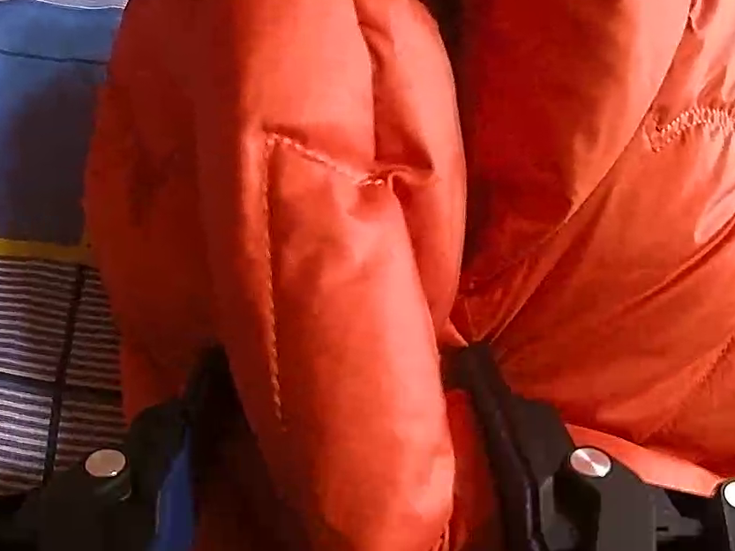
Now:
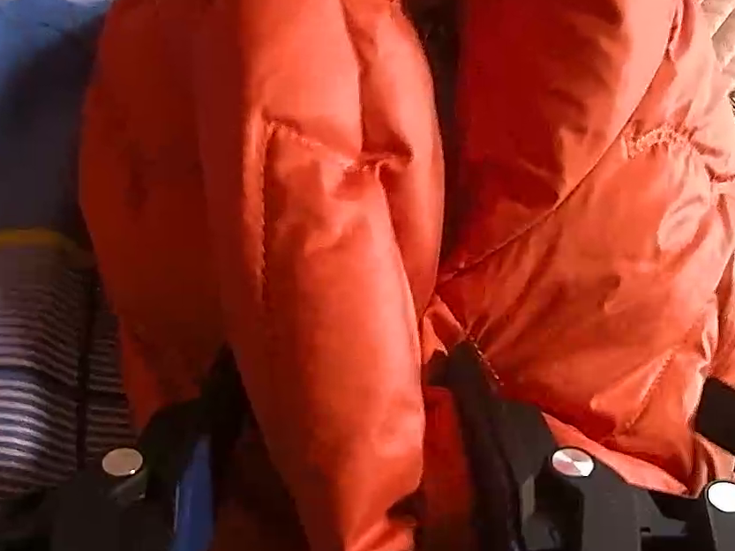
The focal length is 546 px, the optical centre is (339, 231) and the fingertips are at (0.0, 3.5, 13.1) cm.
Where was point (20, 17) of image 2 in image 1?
[12, 16]
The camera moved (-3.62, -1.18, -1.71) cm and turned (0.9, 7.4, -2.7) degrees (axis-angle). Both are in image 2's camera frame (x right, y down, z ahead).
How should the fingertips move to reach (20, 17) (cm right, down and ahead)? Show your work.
Same point in image 1: (12, 16)
Lens distortion: too large to triangulate
Depth by eye ≈ 22.8 cm
Right of the camera ≈ -16.3 cm
Down from the camera ≈ -11.0 cm
From the fingertips = (right, down, depth) - fingertips = (-16.3, -11.0, 22.8) - (0.0, 3.5, 13.1) = (-16.3, -14.5, 9.7) cm
Would the fingertips close on that exact spot? no
